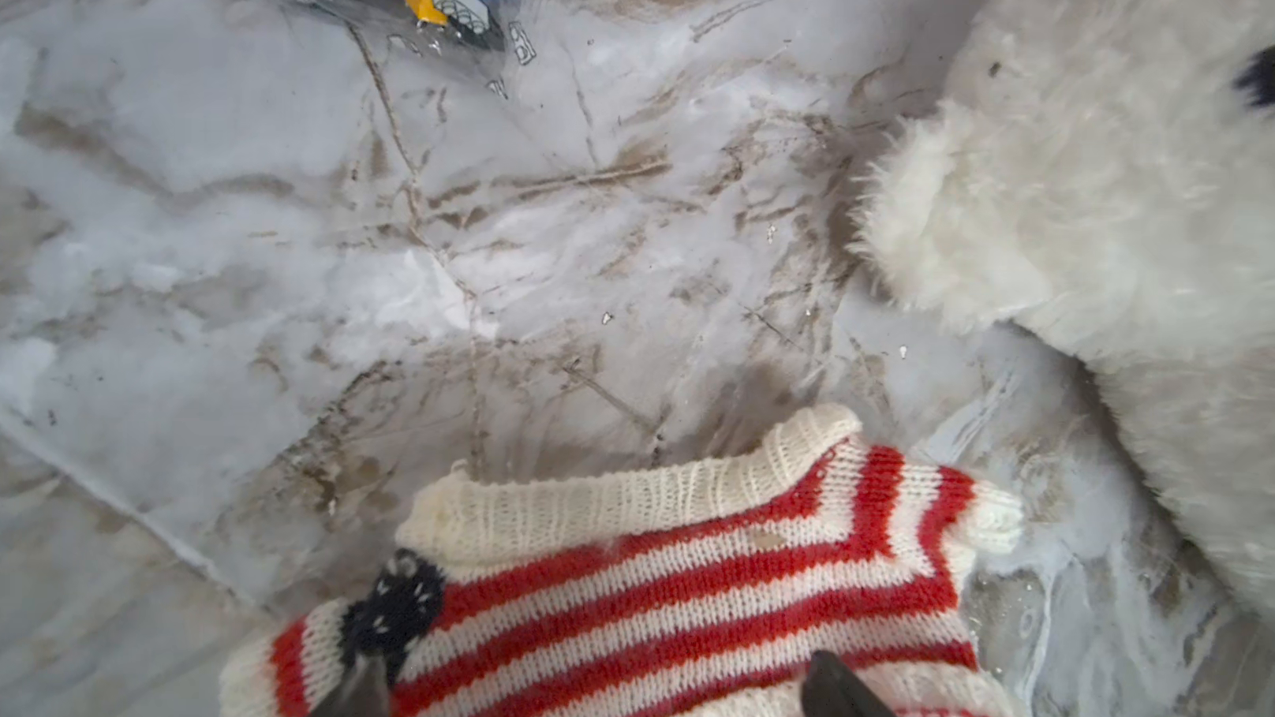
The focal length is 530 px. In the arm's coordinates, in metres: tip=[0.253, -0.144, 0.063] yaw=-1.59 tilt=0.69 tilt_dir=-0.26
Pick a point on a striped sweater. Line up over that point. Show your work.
Striped sweater: at (611, 618)
Where the gripper would land: (558, 645)
Error right in the picture ≈ 0.014 m
Error up in the picture ≈ 0.005 m
Picture right, in the arm's axes = (cos(yaw), sin(yaw)) = (cos(-1.59), sin(-1.59)) = (-0.019, -1.000)
Picture up, in the arm's axes = (-sin(yaw), cos(yaw)) = (1.000, -0.019)
Move = error right · picture right + error up · picture up = 0.014 · (-0.019, -1.000) + 0.005 · (1.000, -0.019) = (0.005, -0.014) m
Target = tip + move = (0.253, -0.144) + (0.005, -0.014) = (0.258, -0.158) m
Length of the move = √(0.005² + (-0.014)²) = 0.015 m
Already lined up (within 0.02 m)? 0.015 < 0.02, so yes
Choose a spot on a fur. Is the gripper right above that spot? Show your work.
Fur: at (1126, 211)
Where the gripper would land: (558, 645)
Error right in the picture ≈ 0.139 m
Error up in the picture ≈ 0.098 m
Picture right, in the arm's axes = (cos(yaw), sin(yaw)) = (cos(-1.59), sin(-1.59)) = (-0.019, -1.000)
Picture up, in the arm's axes = (-sin(yaw), cos(yaw)) = (1.000, -0.019)
Move = error right · picture right + error up · picture up = 0.139 · (-0.019, -1.000) + 0.098 · (1.000, -0.019) = (0.095, -0.141) m
Target = tip + move = (0.253, -0.144) + (0.095, -0.141) = (0.348, -0.285) m
Length of the move = √(0.095² + (-0.141)²) = 0.170 m
Lined up (within 0.02 m)? 0.170 ≥ 0.02, so no
